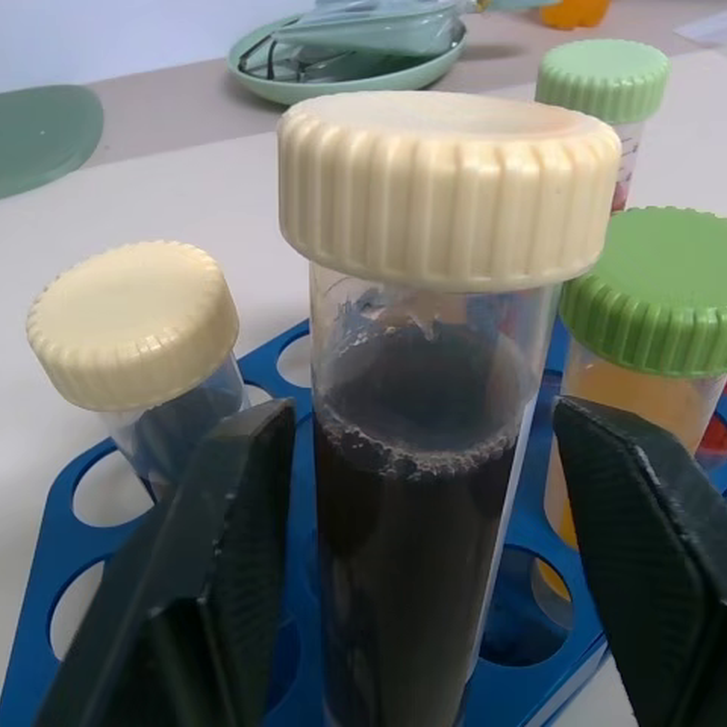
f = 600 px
**I'd like to know the width of the cream screw cap at (135, 324).
1. 3.1 in
2. 2.0 in
3. 1.3 in**
3. 1.3 in

**Tell me the distance from the viewpoint to the green cap at (683, 291).
1. 2.3 in
2. 3.7 in**
2. 3.7 in

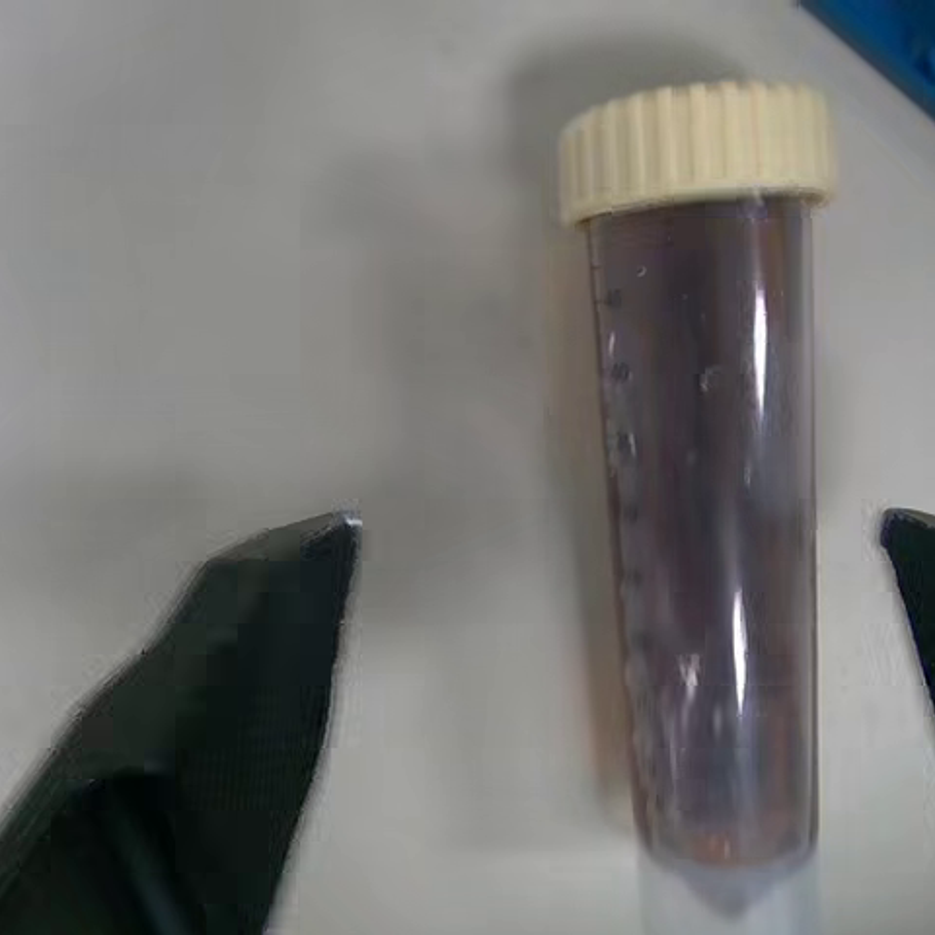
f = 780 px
**Tell me the distance from the viewpoint to the cream screw cap.
1. 7.6 in
2. 3.5 in**
2. 3.5 in

